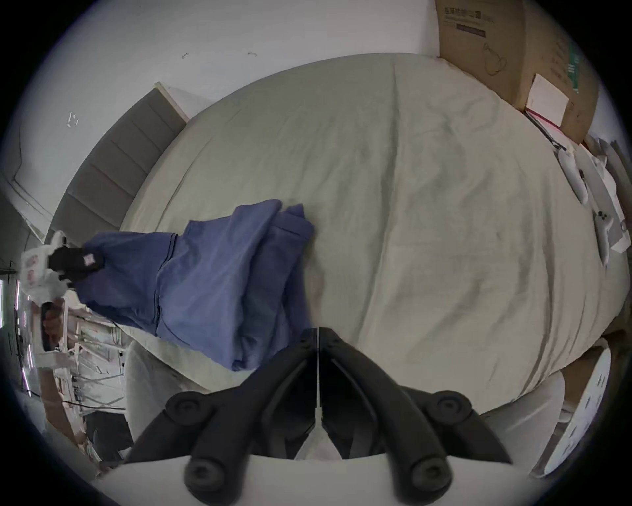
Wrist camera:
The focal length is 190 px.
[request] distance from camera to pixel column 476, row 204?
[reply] Roughly 15.8 centimetres.
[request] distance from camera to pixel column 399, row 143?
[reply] Roughly 21.9 centimetres.
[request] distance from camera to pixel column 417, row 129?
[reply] Roughly 22.1 centimetres.
